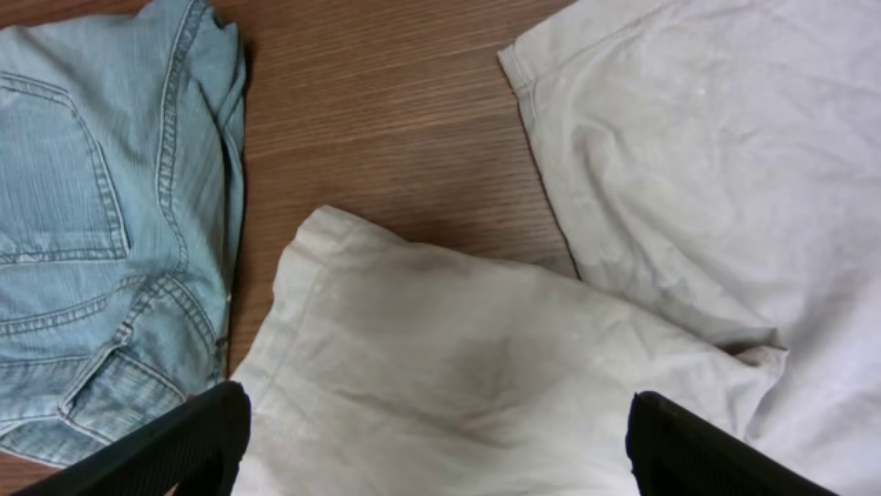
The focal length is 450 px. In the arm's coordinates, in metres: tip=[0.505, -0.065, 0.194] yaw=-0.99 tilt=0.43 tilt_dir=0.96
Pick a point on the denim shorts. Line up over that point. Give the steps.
Denim shorts: at (124, 104)
Going straight down, the gripper lands at: (491, 286)
Gap right in the image ≈ -0.220 m
Gap up in the image ≈ 0.110 m
Image right, in the arm's axes = (cos(yaw), sin(yaw)) = (cos(-0.99), sin(-0.99)) = (0.549, -0.836)
Image up, in the arm's axes = (-sin(yaw), cos(yaw)) = (0.836, 0.549)
Move = gap right * image right + gap up * image up = -0.220 * (0.549, -0.836) + 0.110 * (0.836, 0.549) = (-0.029, 0.244) m
Goal = tip + move = (0.505, -0.065) + (-0.029, 0.244) = (0.476, 0.179) m
Length of the move = sqrt((-0.029)^2 + 0.244^2) = 0.246 m
Lined up to begin with (within 0.02 m)? 0.246 >= 0.02, so no
